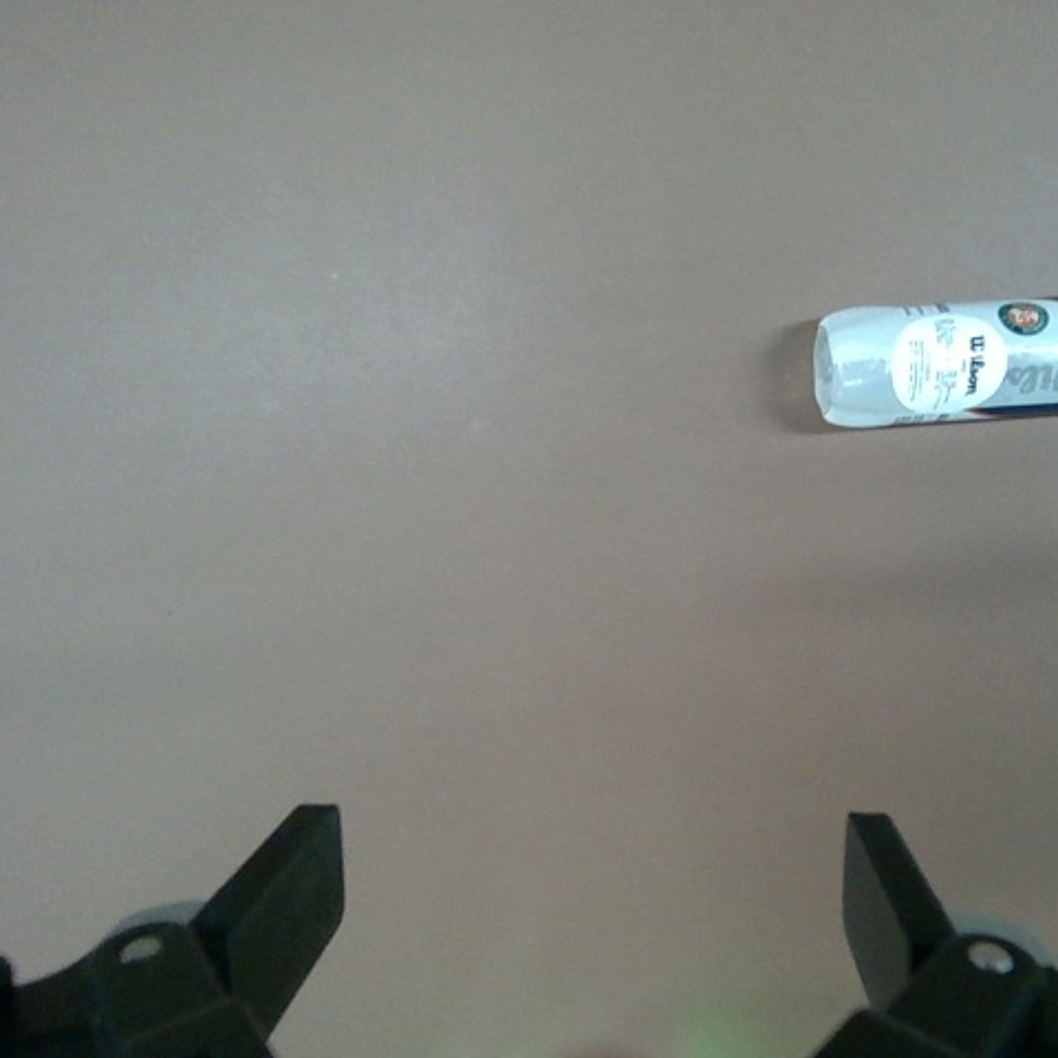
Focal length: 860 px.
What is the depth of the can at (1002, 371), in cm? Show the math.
Real size: about 7.1 cm
Edges: (998, 303), (1005, 417)
Size in the image = sqrt((1005 - 998)^2 + (417 - 303)^2) = 114 px
Distance = focal length * real size / size in the image = 860 * 7.1 / 114 = 53.6 cm
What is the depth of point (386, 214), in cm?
55.2
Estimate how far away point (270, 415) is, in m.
0.576
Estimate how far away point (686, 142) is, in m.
0.546
